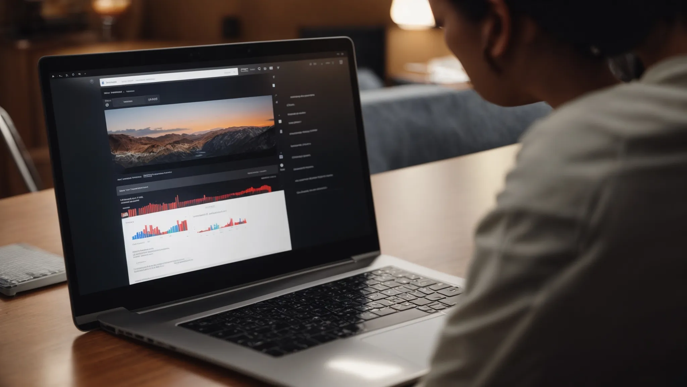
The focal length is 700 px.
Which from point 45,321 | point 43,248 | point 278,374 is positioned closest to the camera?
point 278,374

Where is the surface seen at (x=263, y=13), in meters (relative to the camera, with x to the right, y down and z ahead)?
(-0.68, -1.51, 5.90)

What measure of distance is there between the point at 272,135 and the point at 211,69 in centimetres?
11

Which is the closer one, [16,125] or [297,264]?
[297,264]

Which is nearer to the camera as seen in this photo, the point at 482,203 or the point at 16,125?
the point at 482,203

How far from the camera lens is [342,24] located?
5.67 m

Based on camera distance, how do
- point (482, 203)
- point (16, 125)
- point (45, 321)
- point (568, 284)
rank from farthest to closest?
point (16, 125)
point (482, 203)
point (45, 321)
point (568, 284)

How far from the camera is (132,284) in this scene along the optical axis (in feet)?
2.65

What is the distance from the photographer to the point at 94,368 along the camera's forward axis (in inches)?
27.0

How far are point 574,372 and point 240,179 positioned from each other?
22.0 inches

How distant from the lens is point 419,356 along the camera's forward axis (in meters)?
0.68

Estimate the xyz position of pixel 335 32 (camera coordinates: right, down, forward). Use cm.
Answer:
(-6, -120, 520)

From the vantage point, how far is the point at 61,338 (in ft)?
2.49

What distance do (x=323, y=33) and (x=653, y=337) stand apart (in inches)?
196

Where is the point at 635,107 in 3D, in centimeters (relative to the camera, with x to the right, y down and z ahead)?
(16, -5, 39)

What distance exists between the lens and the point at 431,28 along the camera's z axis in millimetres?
5305

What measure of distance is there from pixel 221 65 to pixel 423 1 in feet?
11.8

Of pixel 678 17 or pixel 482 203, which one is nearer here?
pixel 678 17

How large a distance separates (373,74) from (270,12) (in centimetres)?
137

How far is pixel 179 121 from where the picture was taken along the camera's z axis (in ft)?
2.79

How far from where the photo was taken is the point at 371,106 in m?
2.12

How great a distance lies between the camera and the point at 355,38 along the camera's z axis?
5.27m

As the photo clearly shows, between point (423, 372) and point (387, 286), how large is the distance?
231mm
